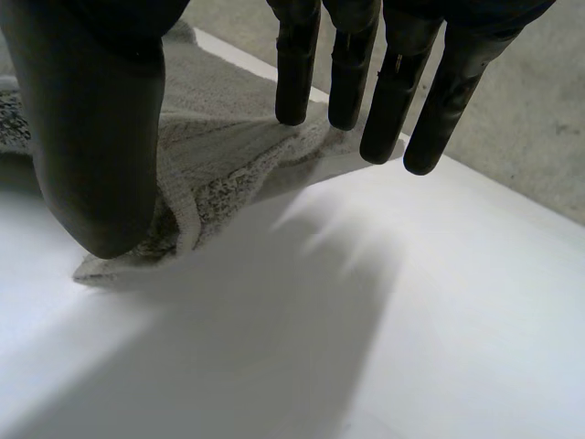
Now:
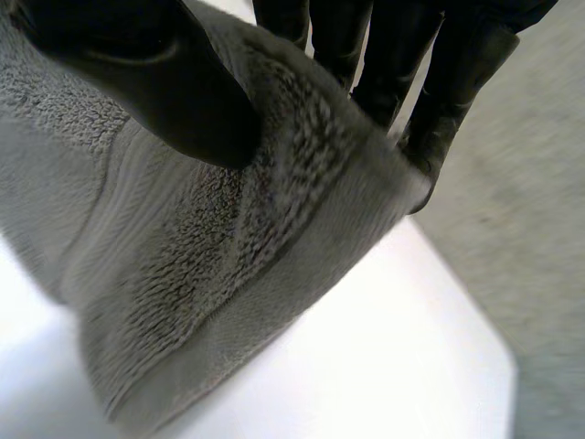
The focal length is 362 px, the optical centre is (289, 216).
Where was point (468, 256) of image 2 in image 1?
[558, 180]
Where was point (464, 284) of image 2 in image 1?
[568, 215]
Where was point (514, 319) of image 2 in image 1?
out of view
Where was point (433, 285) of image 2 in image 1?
[543, 227]
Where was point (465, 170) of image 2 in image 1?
[512, 84]
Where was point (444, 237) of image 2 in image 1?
[518, 171]
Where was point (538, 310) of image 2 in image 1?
out of view
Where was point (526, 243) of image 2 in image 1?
out of view
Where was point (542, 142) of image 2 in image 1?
out of view
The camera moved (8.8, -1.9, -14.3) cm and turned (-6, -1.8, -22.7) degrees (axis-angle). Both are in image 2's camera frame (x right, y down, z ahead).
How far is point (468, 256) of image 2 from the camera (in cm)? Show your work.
Match in image 1: (558, 180)
Lens distortion: small
Without the rotation = (558, 180) rotated by (6, 1.8, 22.7) degrees = (576, 253)
Parallax in x = 576 - 468 = 108 px
Pixels from centre = 576 - 289 = 287 px
Depth = (focal length · move right - pixels from centre · move ahead) / parallax = (362 · 8.8 - 287 · (-14.3)) / 108 = (3185.6 - (-4104.1)) / 108 = 7289.7 / 108 = 67.5 cm
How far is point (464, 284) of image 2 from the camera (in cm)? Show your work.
Match in image 1: (568, 215)
Lens distortion: small
Without the rotation = (568, 215) rotated by (6, 1.8, 22.7) degrees = (569, 289)
Parallax in x = 569 - 464 = 105 px
Pixels from centre = 569 - 289 = 280 px
Depth = (focal length · move right - pixels from centre · move ahead) / parallax = (362 · 8.8 - 280 · (-14.3)) / 105 = (3185.6 - (-4004)) / 105 = 7189.6 / 105 = 68.5 cm
